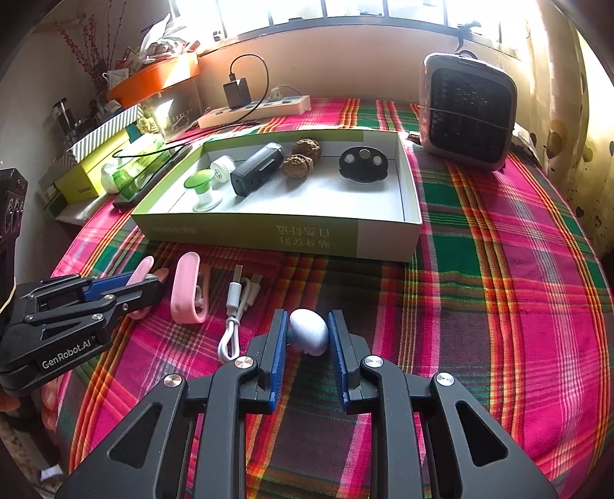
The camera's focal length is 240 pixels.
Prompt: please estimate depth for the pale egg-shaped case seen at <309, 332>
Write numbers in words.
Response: eleven centimetres

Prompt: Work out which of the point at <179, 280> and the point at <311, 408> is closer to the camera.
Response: the point at <311, 408>

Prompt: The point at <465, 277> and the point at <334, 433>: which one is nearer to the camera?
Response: the point at <334, 433>

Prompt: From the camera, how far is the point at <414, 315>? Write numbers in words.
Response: thirteen centimetres

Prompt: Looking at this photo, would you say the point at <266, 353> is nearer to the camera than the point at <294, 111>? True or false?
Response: true

